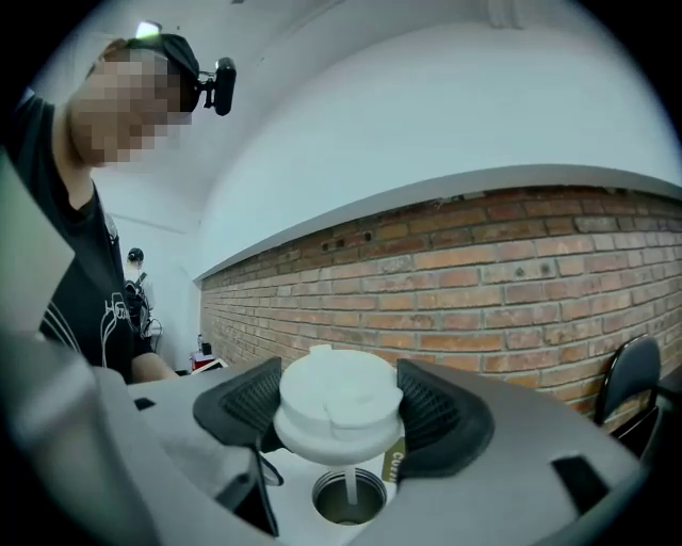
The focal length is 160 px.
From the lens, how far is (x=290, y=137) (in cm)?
73.6

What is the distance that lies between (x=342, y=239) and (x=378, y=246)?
0.15m

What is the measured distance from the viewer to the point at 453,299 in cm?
38.7

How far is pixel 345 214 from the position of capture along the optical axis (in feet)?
1.69

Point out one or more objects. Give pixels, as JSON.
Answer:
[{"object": "white lid", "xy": [338, 398]}]

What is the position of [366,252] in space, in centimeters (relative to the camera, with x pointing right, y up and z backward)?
(8.7, 8.8, -55.5)

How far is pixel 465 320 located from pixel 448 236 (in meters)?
0.24

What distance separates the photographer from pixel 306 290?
0.69 metres

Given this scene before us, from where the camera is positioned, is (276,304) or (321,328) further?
(276,304)

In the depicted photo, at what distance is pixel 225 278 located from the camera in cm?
128.3

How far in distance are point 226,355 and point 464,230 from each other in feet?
5.65

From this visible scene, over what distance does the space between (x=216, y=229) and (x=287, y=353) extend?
4.307ft

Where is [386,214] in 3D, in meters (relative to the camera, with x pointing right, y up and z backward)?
(0.157, 0.217, -0.528)

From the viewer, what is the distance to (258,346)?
85.2cm

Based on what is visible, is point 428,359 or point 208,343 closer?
point 428,359

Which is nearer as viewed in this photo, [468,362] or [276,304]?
[468,362]

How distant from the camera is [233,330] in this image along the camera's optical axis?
1.07 metres

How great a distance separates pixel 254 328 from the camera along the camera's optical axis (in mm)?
898
